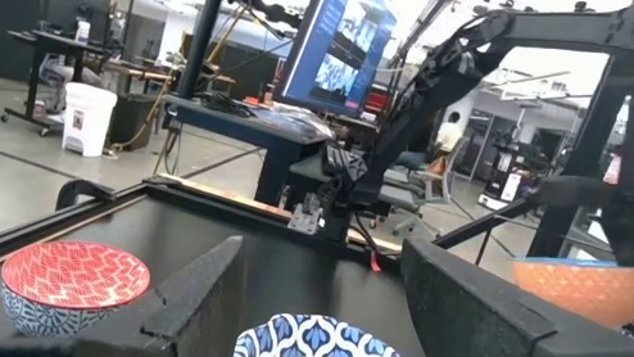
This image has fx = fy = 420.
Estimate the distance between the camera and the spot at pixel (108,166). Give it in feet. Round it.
I'd estimate 11 feet.
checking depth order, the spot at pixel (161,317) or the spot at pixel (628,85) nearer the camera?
That's the spot at pixel (161,317).
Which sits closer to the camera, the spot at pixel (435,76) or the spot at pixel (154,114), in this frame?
Looks like the spot at pixel (435,76).
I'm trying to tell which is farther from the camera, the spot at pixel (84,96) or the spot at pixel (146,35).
The spot at pixel (146,35) is farther.
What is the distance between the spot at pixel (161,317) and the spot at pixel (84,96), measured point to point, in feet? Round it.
Around 12 feet, point to point.
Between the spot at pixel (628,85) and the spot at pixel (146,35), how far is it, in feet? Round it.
approx 16 feet
